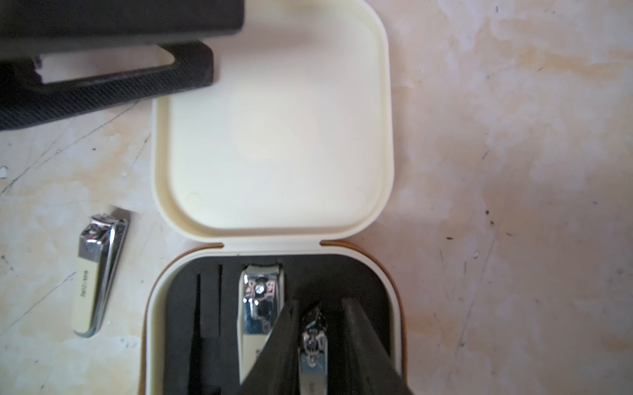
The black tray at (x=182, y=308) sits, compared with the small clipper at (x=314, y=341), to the left in the photo.
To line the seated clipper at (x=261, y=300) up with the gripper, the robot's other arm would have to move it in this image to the right.
